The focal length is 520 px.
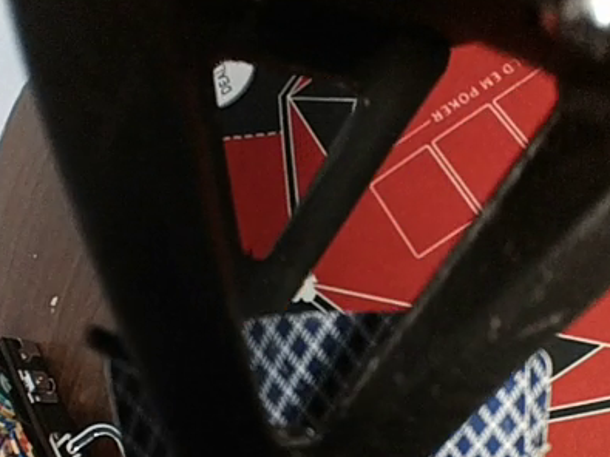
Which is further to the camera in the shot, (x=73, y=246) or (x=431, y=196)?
(x=73, y=246)

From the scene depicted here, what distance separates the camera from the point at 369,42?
4.31 inches

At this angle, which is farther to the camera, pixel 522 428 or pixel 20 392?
pixel 20 392

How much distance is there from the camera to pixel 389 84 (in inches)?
4.42

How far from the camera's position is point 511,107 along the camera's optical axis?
23.4 cm

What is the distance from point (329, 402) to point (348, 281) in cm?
18.6

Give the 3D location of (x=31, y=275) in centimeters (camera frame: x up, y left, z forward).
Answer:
(-3.1, 21.3, 36.7)

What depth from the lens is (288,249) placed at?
0.383 ft

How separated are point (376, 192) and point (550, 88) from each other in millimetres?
101

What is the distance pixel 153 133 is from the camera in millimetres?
33

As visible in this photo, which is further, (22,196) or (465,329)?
(22,196)

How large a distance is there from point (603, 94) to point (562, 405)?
196 millimetres

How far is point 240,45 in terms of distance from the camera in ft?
0.350

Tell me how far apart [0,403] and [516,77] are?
366 mm

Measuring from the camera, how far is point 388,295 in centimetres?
23.8

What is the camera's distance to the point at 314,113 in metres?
0.282

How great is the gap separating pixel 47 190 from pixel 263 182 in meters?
0.208

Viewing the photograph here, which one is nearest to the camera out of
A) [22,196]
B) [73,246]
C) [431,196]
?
[431,196]

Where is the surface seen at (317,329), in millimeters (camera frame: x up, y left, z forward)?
(-13, -2, 65)

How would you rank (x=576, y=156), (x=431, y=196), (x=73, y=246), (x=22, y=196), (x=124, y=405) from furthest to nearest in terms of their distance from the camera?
1. (x=22, y=196)
2. (x=73, y=246)
3. (x=431, y=196)
4. (x=124, y=405)
5. (x=576, y=156)

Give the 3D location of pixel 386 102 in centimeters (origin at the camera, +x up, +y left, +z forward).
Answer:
(2.8, -1.8, 11.3)

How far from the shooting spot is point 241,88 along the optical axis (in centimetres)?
30.7

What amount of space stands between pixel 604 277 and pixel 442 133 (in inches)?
8.50
